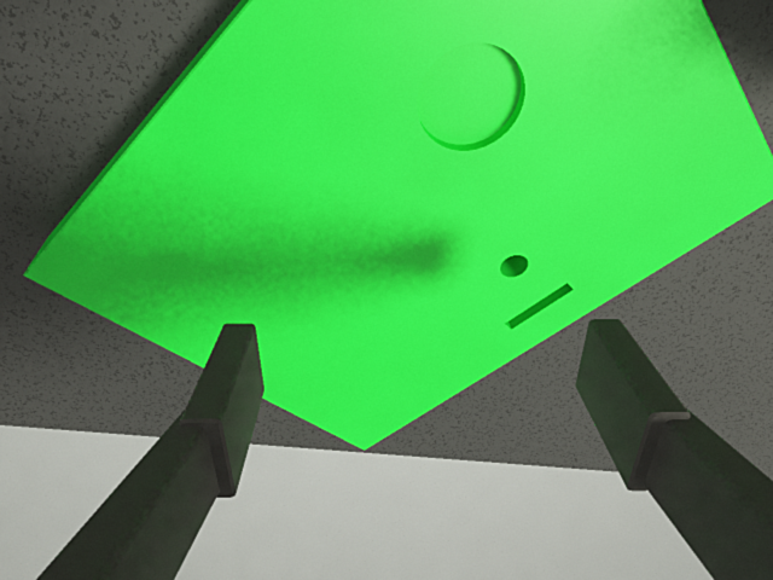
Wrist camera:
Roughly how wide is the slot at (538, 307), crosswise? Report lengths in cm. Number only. 0.5
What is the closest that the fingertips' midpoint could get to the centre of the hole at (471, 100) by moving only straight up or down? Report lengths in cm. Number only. 4.3
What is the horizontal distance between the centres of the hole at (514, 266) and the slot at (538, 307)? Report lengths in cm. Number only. 2.3
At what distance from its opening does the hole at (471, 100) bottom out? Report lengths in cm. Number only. 0.4
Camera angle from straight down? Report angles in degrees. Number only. 41
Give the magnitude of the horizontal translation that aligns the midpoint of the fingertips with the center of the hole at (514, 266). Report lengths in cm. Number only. 4.4
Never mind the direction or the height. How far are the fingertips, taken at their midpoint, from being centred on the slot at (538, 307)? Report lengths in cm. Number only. 6.4
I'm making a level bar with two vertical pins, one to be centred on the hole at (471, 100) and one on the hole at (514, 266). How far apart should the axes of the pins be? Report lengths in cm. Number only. 6.1
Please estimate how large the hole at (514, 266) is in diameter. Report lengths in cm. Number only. 1.0
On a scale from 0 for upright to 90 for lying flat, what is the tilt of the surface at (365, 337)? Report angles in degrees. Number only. 90
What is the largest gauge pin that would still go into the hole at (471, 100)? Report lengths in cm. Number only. 2.9
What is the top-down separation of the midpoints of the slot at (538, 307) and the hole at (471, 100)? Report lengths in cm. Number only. 8.3
